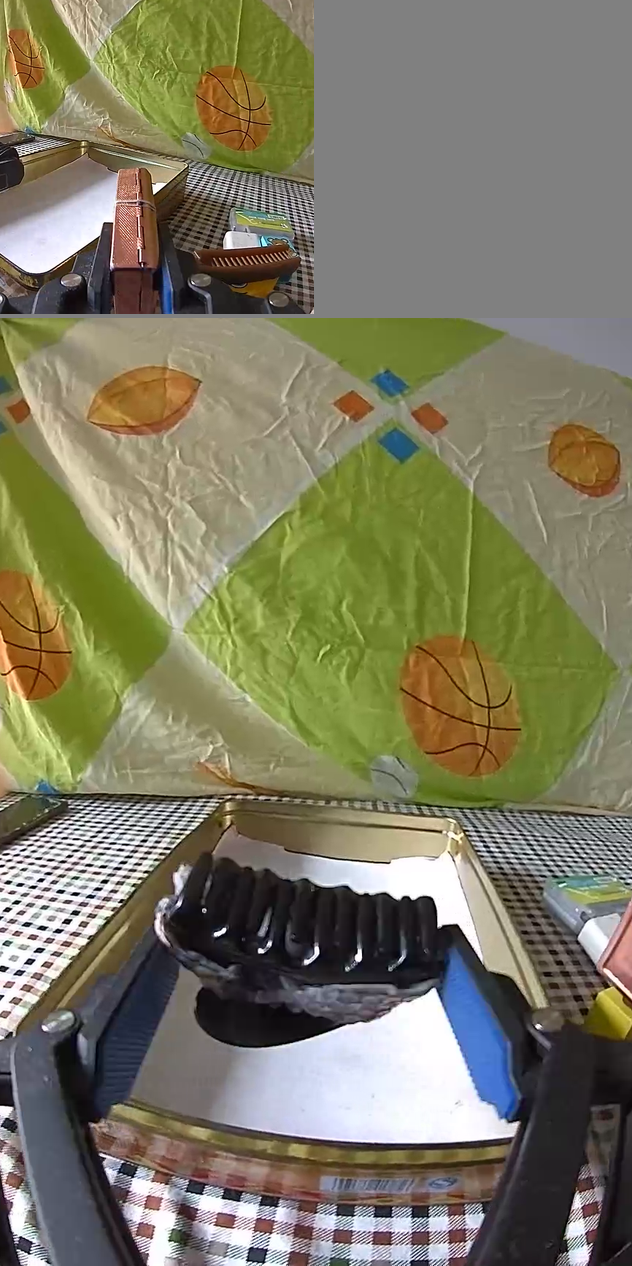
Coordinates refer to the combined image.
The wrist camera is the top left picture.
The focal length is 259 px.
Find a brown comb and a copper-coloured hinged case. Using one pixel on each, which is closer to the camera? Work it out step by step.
Brown comb: at (248, 263), depth ≈ 16.8 cm
Copper-coloured hinged case: at (134, 236), depth ≈ 9.7 cm
Comparison: 9.7 < 16.8
Closer to the camera: copper-coloured hinged case
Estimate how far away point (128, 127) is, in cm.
57.1
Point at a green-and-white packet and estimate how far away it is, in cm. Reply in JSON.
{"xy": [260, 221], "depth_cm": 26.6}
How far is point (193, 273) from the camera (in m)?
0.084
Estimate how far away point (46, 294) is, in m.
0.069
